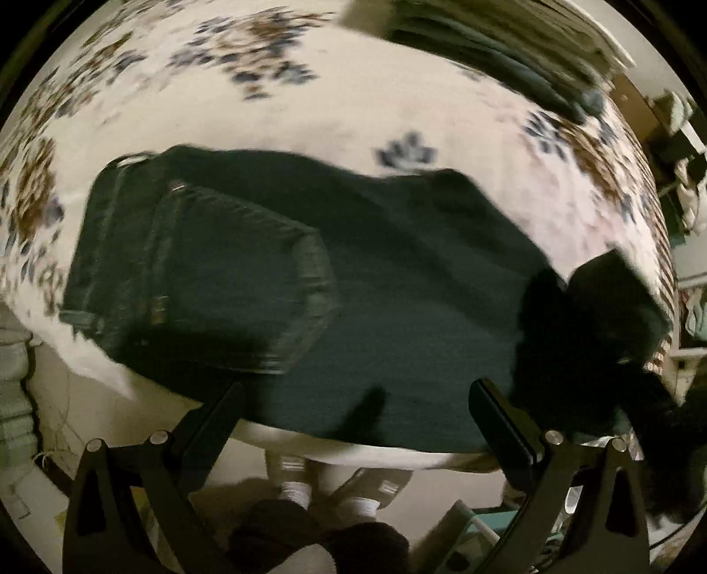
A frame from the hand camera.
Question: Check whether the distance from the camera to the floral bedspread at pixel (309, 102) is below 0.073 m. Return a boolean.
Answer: False

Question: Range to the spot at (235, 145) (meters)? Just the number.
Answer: 0.172

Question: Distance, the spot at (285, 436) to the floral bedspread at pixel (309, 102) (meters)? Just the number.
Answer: 0.260

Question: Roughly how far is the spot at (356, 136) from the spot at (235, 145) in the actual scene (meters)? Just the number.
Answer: 0.096

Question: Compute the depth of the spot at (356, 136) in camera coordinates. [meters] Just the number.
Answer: 0.184

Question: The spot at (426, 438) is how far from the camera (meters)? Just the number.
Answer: 0.164

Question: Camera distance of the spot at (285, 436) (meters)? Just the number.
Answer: 0.164

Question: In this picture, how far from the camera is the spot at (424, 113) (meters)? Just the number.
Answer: 0.190

